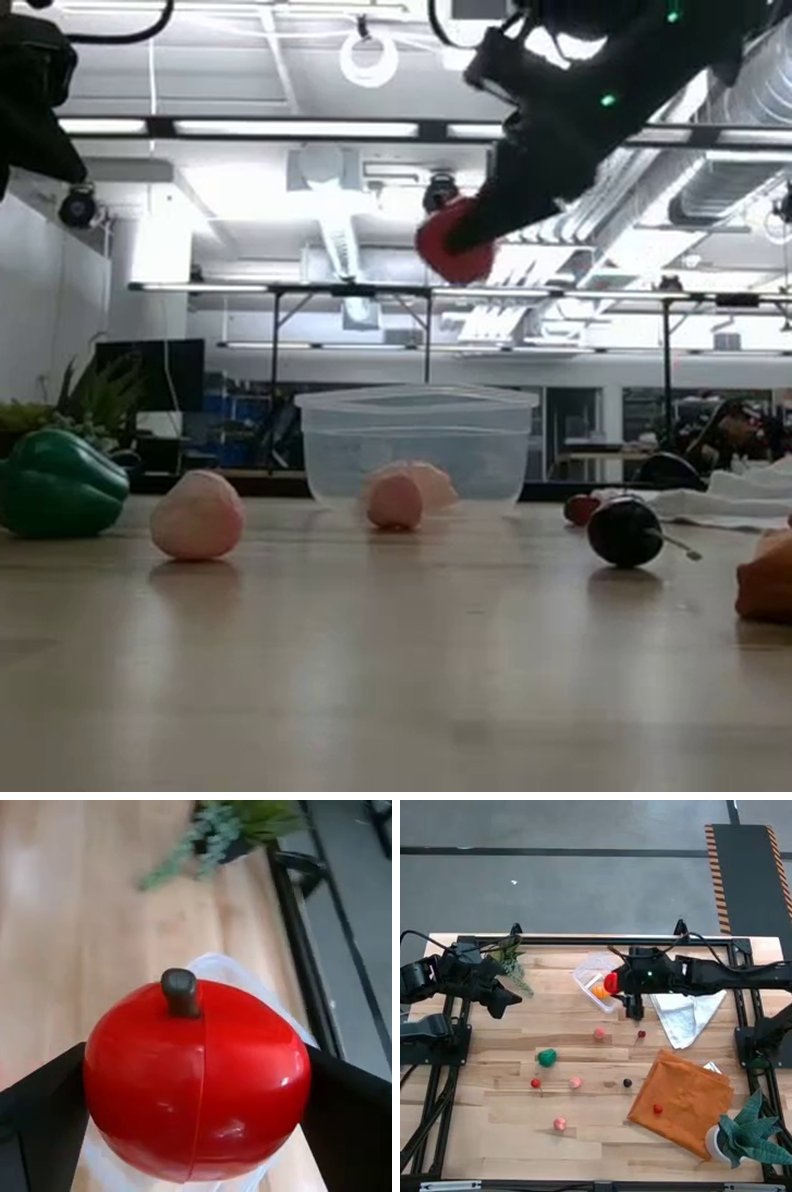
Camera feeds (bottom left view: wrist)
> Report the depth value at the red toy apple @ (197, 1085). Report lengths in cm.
Close to 7.5 cm.
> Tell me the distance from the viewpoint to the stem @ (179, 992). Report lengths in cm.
Looks like 7.9 cm.
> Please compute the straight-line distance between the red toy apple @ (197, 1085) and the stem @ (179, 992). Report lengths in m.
approx 0.021 m
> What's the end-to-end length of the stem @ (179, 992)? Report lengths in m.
I make the stem @ (179, 992) about 0.011 m.
